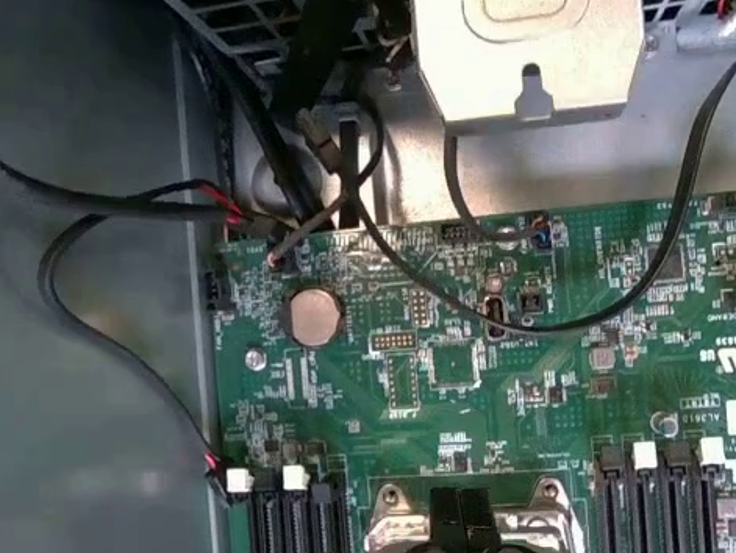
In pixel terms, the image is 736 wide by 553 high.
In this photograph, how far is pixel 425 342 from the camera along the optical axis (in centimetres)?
21.7

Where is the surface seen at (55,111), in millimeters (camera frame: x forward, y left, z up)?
(170, 82, 43)

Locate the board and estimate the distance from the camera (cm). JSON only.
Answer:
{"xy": [571, 361], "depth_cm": 20.6}

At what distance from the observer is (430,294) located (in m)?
0.22

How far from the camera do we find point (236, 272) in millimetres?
235

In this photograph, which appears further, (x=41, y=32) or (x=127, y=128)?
(x=127, y=128)

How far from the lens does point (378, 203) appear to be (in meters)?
0.24

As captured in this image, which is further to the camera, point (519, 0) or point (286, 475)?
point (286, 475)

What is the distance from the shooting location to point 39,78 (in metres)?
0.17

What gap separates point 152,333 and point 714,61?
216 millimetres

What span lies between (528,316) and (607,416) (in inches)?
1.70

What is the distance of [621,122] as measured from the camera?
22.1 cm

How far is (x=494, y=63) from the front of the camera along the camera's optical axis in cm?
13.5

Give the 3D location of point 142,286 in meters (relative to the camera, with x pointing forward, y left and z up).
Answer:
(0.199, 0.071, -0.004)

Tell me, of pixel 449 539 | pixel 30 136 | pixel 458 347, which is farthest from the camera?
pixel 458 347

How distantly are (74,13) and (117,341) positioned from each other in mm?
93

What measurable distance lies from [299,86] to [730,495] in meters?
0.20

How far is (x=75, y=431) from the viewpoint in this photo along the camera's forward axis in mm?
161
